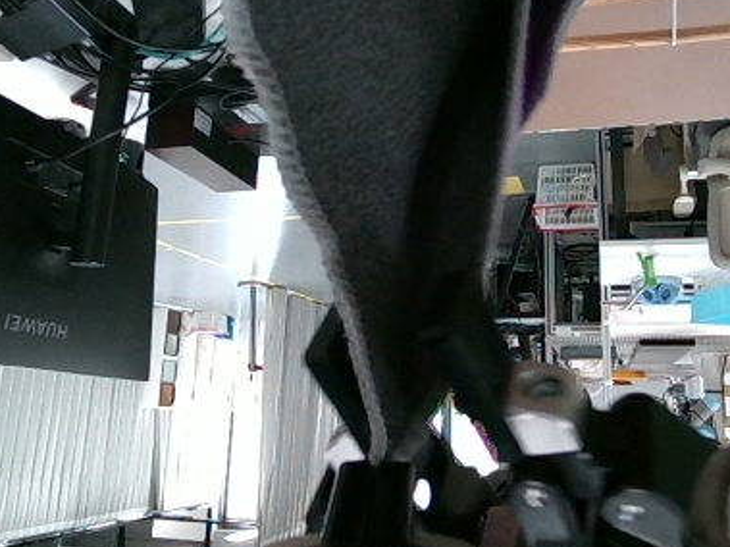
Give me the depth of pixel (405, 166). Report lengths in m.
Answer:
About 0.162 metres
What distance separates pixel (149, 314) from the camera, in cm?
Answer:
About 116.9 centimetres
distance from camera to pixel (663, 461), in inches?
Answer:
About 8.3 inches
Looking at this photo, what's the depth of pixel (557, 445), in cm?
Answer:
About 20.7 centimetres
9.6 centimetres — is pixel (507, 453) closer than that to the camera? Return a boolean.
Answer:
False
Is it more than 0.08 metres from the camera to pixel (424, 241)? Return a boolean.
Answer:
True
